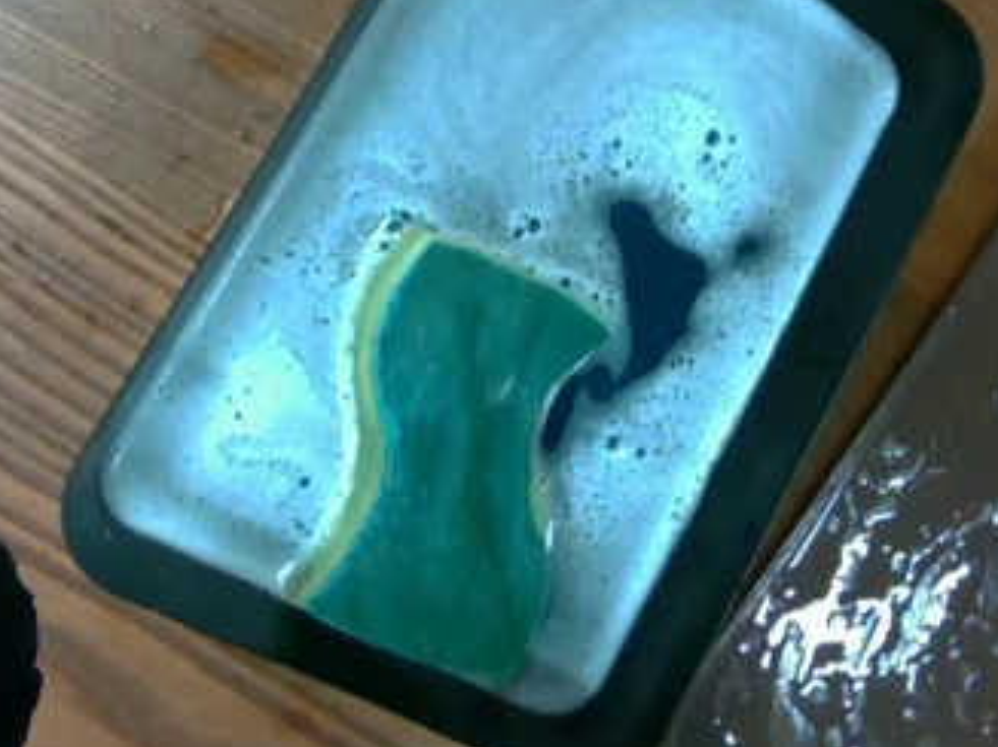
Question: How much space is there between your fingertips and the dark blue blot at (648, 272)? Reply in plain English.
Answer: Around 0.237 metres to the dark blue blot at (648, 272).

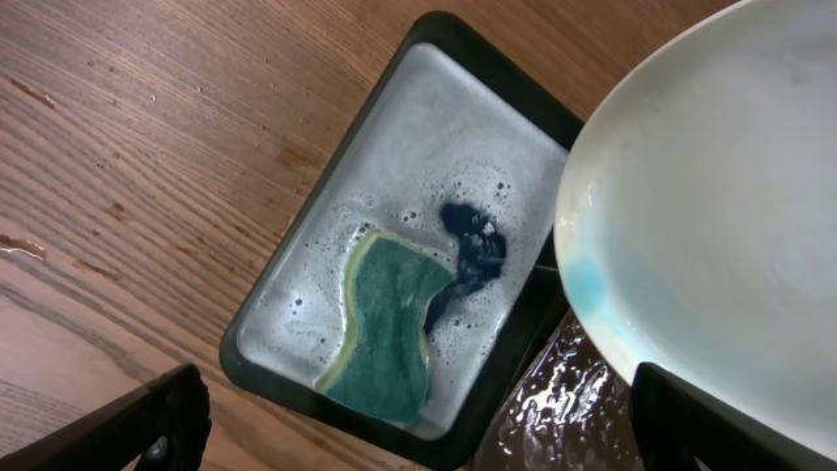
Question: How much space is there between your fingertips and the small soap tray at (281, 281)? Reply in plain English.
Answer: Around 0.211 metres to the small soap tray at (281, 281).

